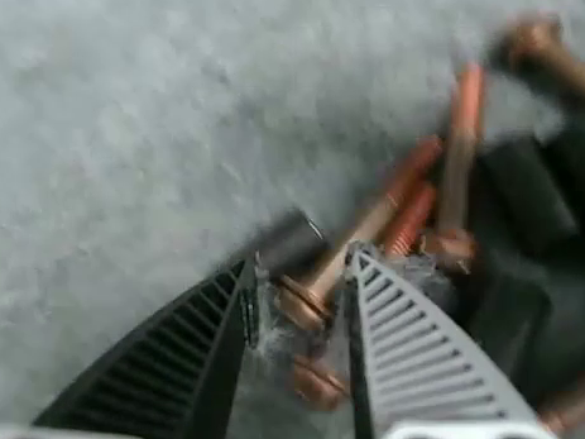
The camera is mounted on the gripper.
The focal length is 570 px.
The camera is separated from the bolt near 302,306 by 16.2 centimeters.
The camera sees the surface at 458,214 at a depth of 16.1 centimeters.
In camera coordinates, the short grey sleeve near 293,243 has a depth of 17.4 centimeters.
